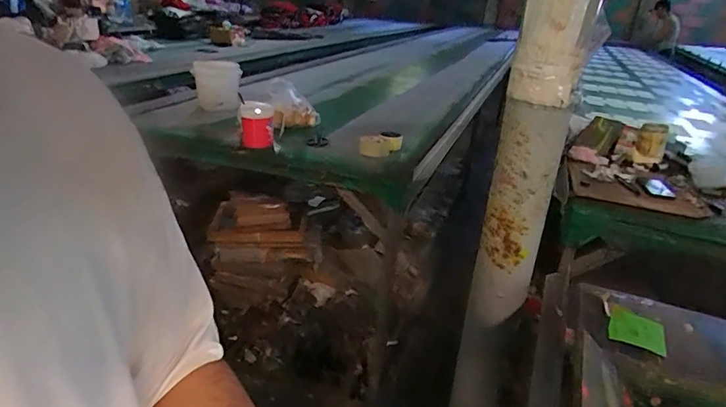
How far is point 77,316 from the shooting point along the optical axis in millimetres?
218

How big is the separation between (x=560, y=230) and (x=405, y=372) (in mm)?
898

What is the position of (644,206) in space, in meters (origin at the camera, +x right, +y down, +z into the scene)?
(0.848, 0.009, 1.414)

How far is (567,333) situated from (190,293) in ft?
2.273

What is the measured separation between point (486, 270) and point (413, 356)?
1168 millimetres

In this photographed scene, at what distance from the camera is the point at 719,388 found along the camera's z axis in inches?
25.34

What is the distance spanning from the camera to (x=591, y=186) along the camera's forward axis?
60.31 inches

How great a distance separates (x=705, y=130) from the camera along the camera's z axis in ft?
7.184

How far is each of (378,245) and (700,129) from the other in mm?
1698

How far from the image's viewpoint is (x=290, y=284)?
2124mm

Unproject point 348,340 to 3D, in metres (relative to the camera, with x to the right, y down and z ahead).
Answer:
(-0.062, 0.605, 2.067)

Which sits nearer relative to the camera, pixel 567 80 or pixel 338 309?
pixel 567 80

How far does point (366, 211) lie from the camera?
1.538 metres

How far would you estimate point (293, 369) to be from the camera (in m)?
1.936

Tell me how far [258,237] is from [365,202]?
2.274 ft

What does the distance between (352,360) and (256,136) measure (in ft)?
3.440

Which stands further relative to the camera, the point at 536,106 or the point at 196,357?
the point at 536,106

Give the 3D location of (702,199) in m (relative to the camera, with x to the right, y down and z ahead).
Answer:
(1.082, -0.014, 1.492)

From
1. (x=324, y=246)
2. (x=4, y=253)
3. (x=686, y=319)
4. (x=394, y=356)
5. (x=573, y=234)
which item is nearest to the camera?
(x=4, y=253)

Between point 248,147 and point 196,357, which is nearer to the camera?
point 196,357

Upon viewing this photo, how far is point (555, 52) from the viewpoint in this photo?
0.741m

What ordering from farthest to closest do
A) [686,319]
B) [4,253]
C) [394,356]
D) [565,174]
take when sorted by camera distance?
1. [394,356]
2. [565,174]
3. [686,319]
4. [4,253]

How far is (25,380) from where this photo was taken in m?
0.191
